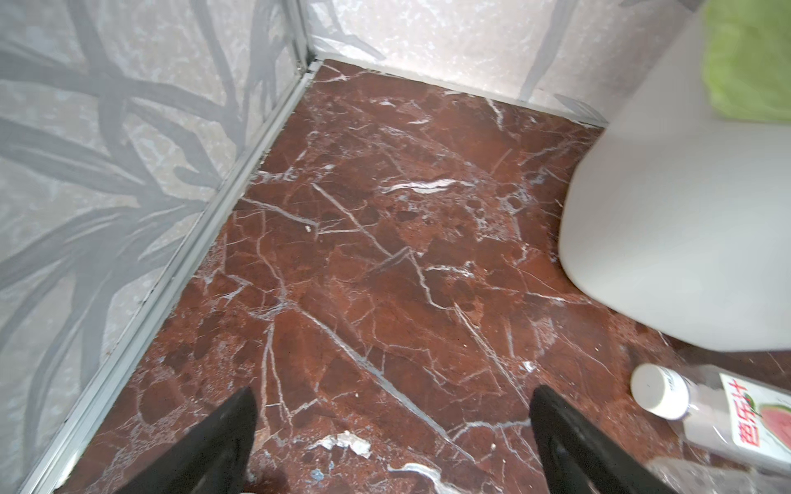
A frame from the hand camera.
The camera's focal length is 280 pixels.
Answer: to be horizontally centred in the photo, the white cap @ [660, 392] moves left.
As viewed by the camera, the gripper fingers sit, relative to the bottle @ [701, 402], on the left.
